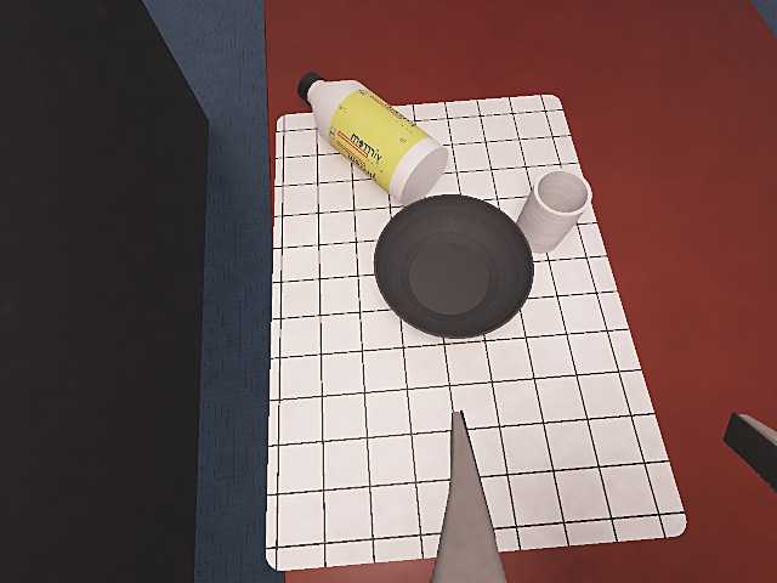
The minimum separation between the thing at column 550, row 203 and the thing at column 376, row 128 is 8.4 cm.
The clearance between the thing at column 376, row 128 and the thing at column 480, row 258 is 1.3 cm.
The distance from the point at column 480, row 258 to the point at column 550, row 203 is 8.3 cm.
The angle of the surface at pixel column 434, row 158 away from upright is 1°.
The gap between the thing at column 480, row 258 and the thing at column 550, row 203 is 1.0 cm.
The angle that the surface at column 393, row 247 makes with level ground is 47°.
